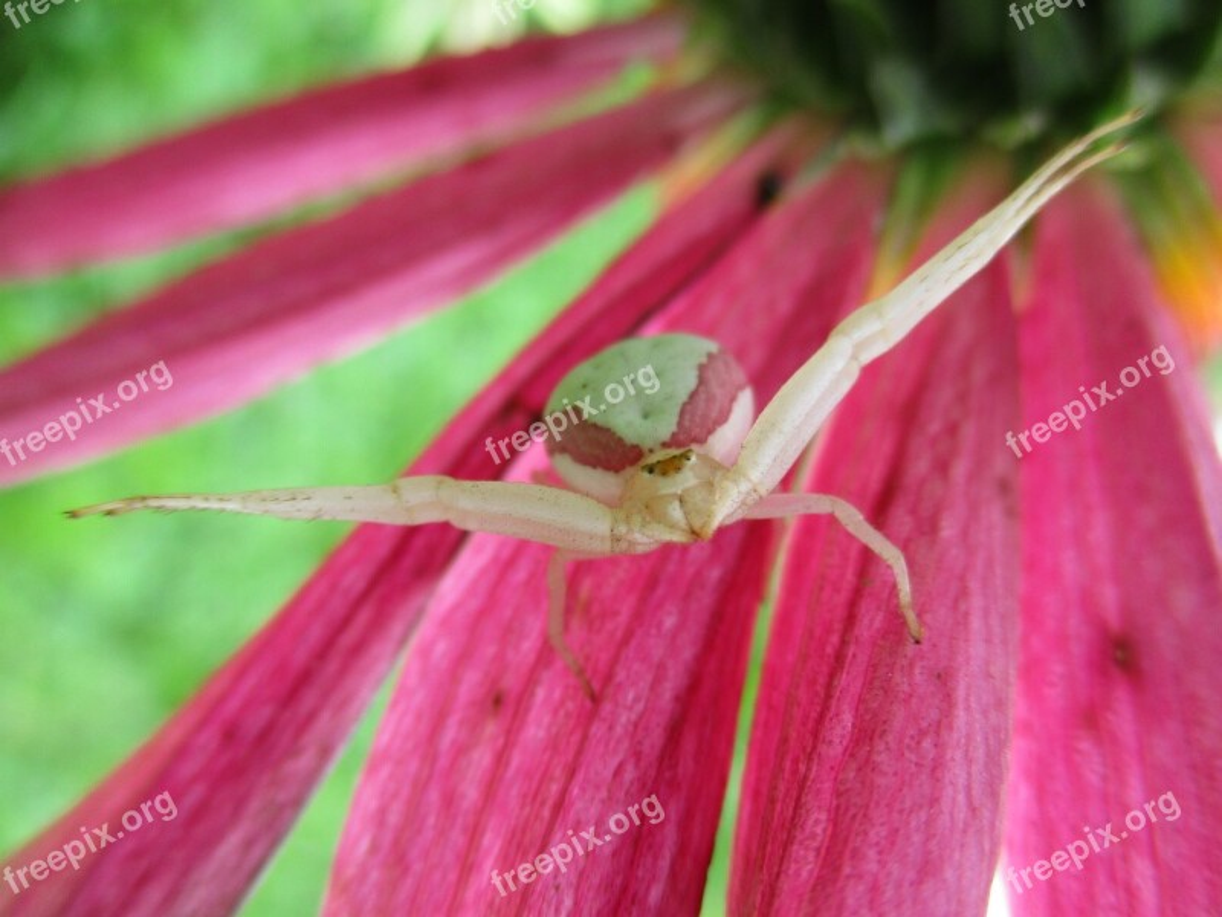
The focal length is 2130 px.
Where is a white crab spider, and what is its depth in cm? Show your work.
Position in the image: (680, 434)
Edge pixels: (77, 511), (1131, 121)
Size in pixels = sqrt((1131 - 77)^2 + (511 - 121)^2) = 1124 px
Real size: about 2.6 cm
Distance = focal length * real size / size in pixels = 2130 * 2.6 / 1124 = 4.9 cm
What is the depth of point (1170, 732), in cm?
5.1
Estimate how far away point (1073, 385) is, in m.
0.062
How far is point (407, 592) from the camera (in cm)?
5.9
